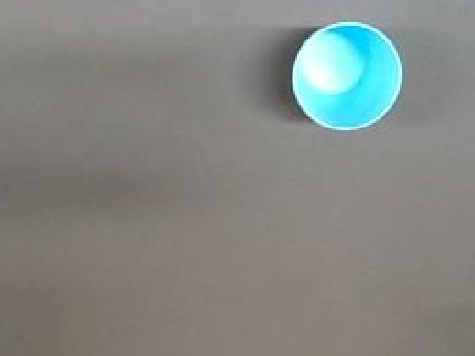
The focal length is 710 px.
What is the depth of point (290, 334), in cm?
64.0
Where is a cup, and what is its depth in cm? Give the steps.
Location: (347, 70)
Edges: (346, 22), (346, 129)
Apparent size = 129 − 22 = 107 px
Physical size ≈ 8.6 cm
Depth = focal length × physical size ÷ apparent size = 710 × 8.6 ÷ 107 = 57.1 cm
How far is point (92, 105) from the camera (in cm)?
58.8
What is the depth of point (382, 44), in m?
0.53
